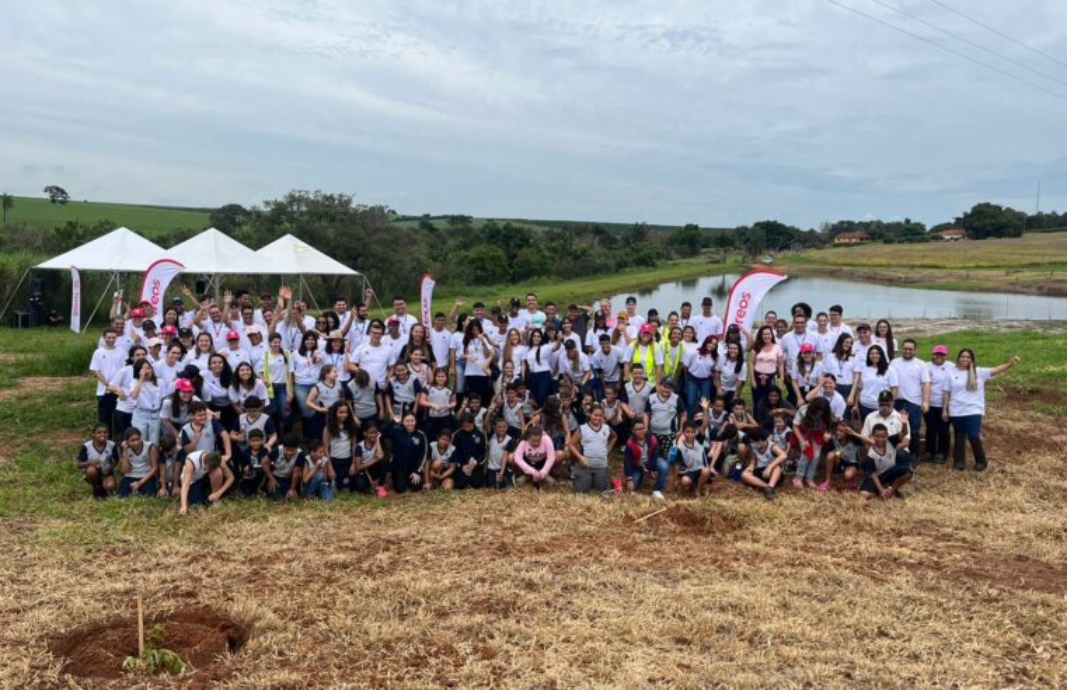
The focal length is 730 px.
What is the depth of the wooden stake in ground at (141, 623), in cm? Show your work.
Endpoints: (140, 594), (142, 659)
Real span ≈ 39.5 cm
Span in pixels = √((142 − 140)² + (659 − 594)²) = 65 px
Distance from the camera = focal length × real span / span in pixels = 730 × 39.5 / 65 = 443.6 cm
